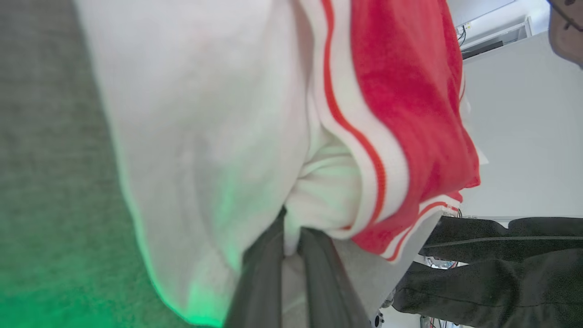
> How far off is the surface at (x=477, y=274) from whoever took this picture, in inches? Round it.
approx. 23 in
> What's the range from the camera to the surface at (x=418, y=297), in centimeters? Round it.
approx. 61 cm
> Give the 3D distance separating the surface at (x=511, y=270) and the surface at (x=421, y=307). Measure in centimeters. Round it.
approx. 26 cm
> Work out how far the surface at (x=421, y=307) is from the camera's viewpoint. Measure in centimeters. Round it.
approx. 61 cm
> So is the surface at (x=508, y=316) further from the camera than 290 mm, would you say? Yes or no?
yes
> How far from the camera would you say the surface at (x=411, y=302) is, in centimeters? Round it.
approx. 62 cm
